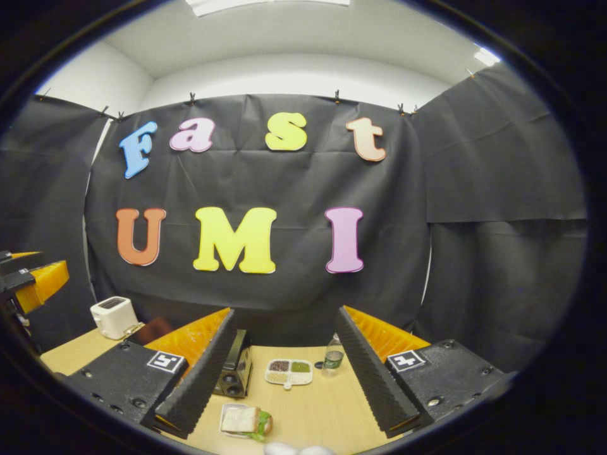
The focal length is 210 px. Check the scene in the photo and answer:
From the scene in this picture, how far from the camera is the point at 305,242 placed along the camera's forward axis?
2.572ft

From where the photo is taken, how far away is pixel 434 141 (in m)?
0.721

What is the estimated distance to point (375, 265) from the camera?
0.817 m

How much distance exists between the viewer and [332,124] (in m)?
0.823

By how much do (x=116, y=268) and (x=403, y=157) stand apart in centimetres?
152.0

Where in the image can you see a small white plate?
[224,421]

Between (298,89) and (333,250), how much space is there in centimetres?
91.3

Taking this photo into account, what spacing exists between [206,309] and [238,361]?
0.429 m

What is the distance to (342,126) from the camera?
2.699 feet

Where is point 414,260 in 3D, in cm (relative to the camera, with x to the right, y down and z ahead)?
(50.1, 16.0, 80.4)

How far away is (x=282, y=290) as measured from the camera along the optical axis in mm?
767

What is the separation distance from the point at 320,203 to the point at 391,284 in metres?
0.506

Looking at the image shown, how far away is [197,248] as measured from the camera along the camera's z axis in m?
0.737

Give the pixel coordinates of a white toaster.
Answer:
(114,318)

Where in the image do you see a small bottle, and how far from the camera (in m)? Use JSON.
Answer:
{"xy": [331, 359], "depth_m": 0.498}

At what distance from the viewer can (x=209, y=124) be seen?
751mm

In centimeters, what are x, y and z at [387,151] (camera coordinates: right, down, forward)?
(39.5, -39.7, 82.4)
